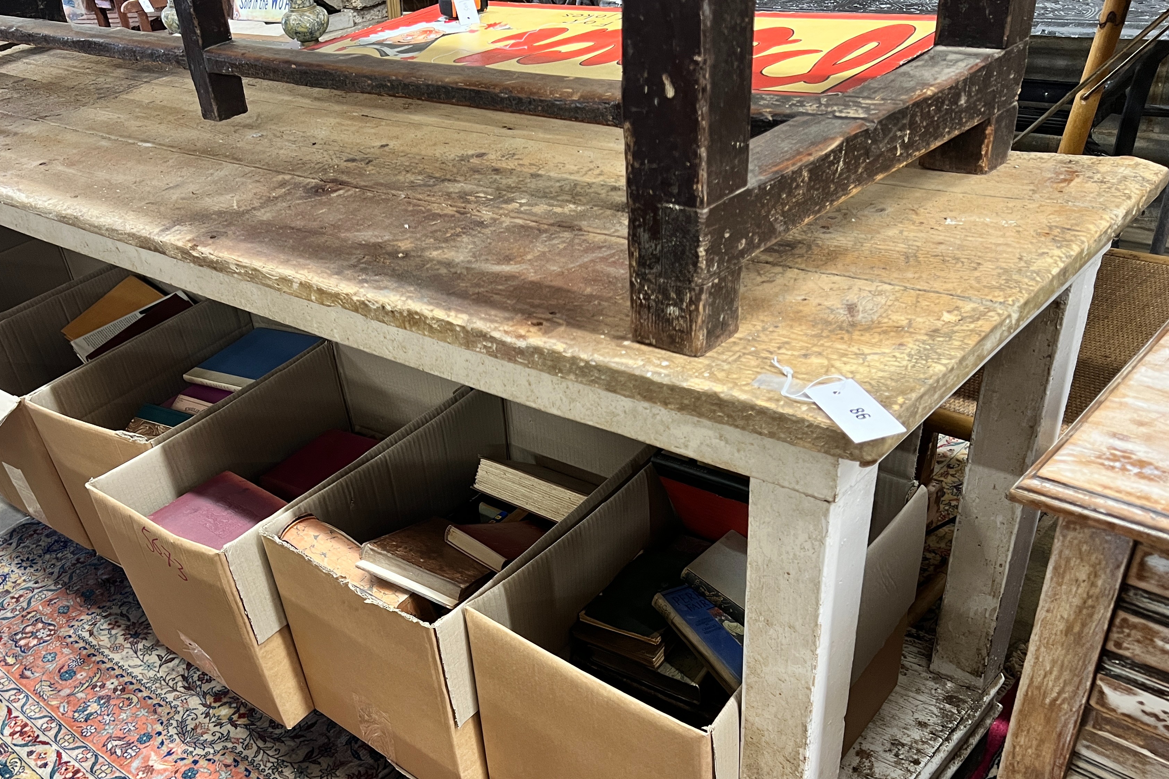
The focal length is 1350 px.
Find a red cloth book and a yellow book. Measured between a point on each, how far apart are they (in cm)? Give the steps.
Red cloth book: pixel (218, 511), depth ≈ 191.4 cm
Yellow book: pixel (113, 307), depth ≈ 244.4 cm
Difference across the image ≈ 47.1 cm
Depth difference = 244.4 − 191.4 = 53.0 cm
Distance = √(difference across the image² + depth difference²) = √(47.1² + 53.0²) = 70.9 cm
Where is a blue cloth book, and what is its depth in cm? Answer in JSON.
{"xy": [250, 357], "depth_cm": 229.8}
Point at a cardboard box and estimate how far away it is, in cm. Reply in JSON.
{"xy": [608, 732], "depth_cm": 145.6}
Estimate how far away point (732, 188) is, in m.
1.195
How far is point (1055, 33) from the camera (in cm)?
275.3
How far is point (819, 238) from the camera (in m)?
1.406
